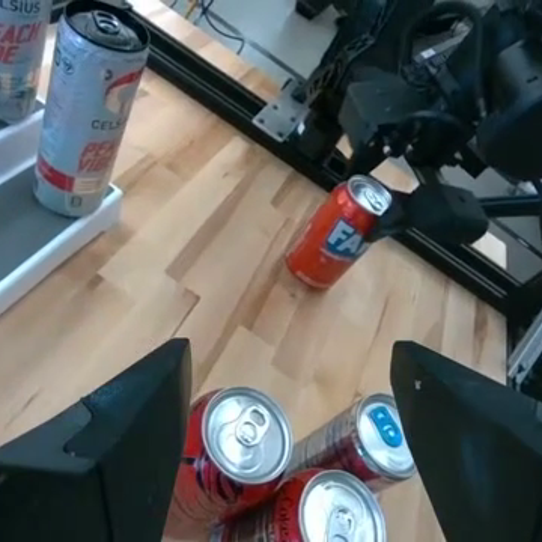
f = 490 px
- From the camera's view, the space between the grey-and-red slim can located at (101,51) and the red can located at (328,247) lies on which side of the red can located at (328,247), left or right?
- Left
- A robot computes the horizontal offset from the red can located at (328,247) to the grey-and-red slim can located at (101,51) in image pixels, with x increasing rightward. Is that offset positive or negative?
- Negative
